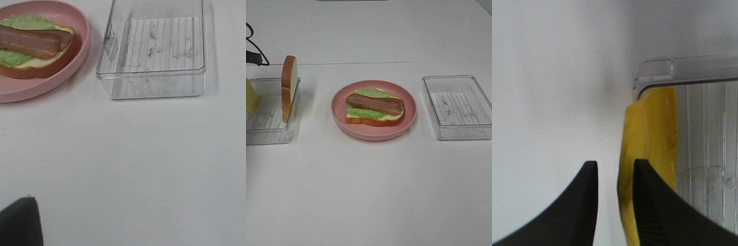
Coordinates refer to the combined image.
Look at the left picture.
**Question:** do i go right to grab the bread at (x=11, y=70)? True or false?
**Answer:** false

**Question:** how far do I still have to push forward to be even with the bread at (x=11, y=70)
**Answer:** About 39 centimeters along the axis.

